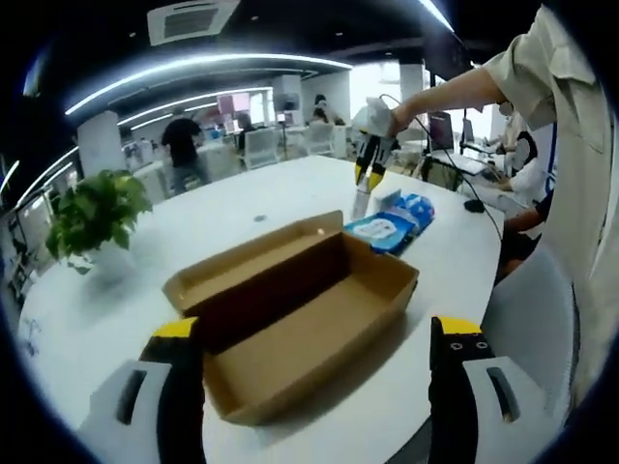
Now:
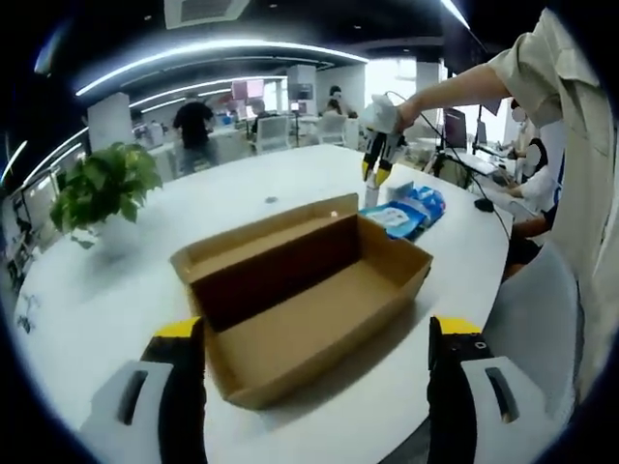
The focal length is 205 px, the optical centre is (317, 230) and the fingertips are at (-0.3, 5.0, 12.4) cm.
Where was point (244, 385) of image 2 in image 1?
[241, 403]
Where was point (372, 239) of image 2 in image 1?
[359, 255]
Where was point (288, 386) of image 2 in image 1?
[287, 401]
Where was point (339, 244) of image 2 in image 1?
[327, 262]
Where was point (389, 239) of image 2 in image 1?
[375, 254]
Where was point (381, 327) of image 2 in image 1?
[374, 339]
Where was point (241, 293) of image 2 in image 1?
[234, 316]
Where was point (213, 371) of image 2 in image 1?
[210, 391]
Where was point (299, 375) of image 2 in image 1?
[297, 389]
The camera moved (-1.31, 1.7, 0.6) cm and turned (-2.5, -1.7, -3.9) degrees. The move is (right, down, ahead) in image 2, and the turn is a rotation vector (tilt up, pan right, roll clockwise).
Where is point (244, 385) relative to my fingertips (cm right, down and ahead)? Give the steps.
In image 1: (241, 403)
Lens distortion: too large to triangulate
Depth ≈ 18.2 cm
Right of the camera ≈ -8.8 cm
Down from the camera ≈ 18.7 cm
From the fingertips = (right, down, depth) - fingertips = (-8.8, 18.7, 18.2) - (-0.3, 5.0, 12.4) = (-8.5, 13.7, 5.8) cm
If I closed now, would that point be between the fingertips? no
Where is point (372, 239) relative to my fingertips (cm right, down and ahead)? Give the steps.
In image 1: (359, 255)
Lens distortion: small
With the camera's turn undone = (359, 255) rotated by (2.5, 1.7, 3.9) degrees = (364, 249)
Parallax in y = 249 - 239 = 10 px
Pixels from centre = 249 - 230 = 19 px
Depth = (focal length × move down - pixels from centre × move ahead) / parallax = (205 × 1.7 - 19 × 0.6) / 10 = (348.5 - 11.4) / 10 = 337.1 / 10 = 33.7 cm
Right of the camera ≈ 9.4 cm
Down from the camera ≈ 1.5 cm
From the fingertips = (right, down, depth) - fingertips = (9.4, 1.5, 33.7) - (-0.3, 5.0, 12.4) = (9.7, -3.5, 21.3) cm
If I closed now, would that point be between the fingertips? no
